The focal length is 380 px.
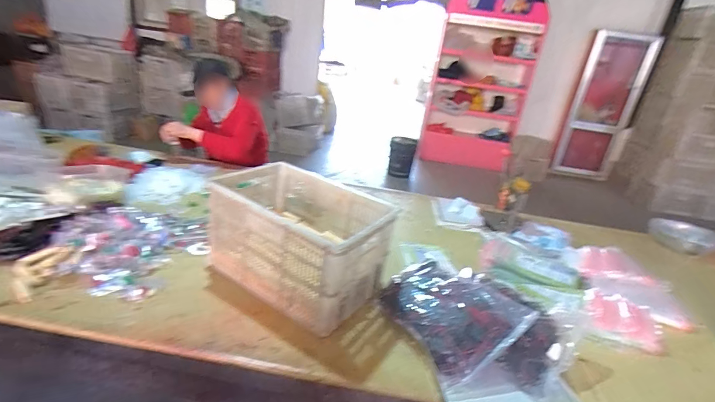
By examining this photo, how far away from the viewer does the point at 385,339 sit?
0.934 metres

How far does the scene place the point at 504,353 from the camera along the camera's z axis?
873mm

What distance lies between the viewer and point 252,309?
972 millimetres

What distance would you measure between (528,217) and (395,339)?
105.2 cm

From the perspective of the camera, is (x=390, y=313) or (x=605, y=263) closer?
(x=390, y=313)

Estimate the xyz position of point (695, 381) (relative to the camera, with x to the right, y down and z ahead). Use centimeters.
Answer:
(82.9, 44.2, 92.1)

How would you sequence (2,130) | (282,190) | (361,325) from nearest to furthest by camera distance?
(361,325) < (282,190) < (2,130)

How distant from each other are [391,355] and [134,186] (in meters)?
1.143

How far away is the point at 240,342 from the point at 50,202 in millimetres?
844

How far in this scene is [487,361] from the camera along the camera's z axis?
84.2 cm

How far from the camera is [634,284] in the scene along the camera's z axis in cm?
124.9

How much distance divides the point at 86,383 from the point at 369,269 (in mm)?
1236

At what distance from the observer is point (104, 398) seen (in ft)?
4.559

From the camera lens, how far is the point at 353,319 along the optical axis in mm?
1004

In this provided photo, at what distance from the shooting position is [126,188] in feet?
4.614

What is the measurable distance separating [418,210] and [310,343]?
34.82 inches

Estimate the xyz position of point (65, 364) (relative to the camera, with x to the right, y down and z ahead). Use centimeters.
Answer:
(-112.7, 63.4, 145.4)

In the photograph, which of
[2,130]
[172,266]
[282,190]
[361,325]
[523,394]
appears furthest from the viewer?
[2,130]

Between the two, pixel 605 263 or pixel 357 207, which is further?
pixel 605 263

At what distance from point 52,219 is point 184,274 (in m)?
0.432

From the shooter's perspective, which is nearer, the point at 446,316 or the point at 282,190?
the point at 446,316

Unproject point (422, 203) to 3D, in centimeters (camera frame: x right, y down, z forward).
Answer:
(29.0, 1.2, 168.7)

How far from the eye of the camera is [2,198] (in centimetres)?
113.2
